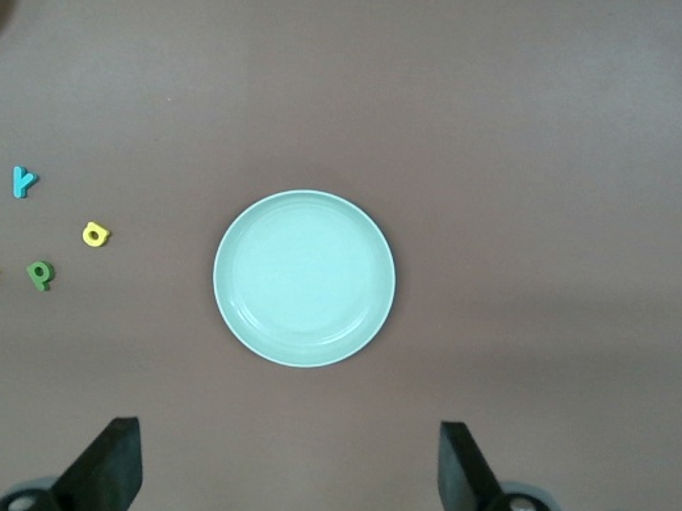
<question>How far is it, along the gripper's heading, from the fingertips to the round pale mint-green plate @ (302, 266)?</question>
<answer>In the gripper's forward direction, the gap from the tips to the round pale mint-green plate @ (302, 266) measures 40.9 cm.</answer>
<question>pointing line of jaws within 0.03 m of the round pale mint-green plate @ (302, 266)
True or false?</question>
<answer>true</answer>
